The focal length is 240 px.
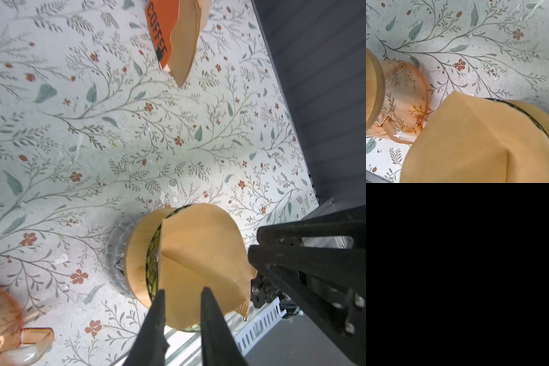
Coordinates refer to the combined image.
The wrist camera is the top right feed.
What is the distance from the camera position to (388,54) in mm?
394

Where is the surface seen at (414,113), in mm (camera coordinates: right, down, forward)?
(-54, 29, 357)

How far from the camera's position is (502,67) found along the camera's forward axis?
11.93 inches

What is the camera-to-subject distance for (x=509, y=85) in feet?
0.972

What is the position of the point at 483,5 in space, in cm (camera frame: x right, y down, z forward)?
(3.8, -11.0, 32.2)

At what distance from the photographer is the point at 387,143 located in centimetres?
38.2

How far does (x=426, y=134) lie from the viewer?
0.150 metres

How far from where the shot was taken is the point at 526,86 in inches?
11.24

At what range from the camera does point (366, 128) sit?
0.274 meters

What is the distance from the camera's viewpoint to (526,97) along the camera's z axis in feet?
0.933

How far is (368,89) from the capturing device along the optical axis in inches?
10.58

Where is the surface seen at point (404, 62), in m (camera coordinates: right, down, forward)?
(-0.069, -0.039, 0.369)
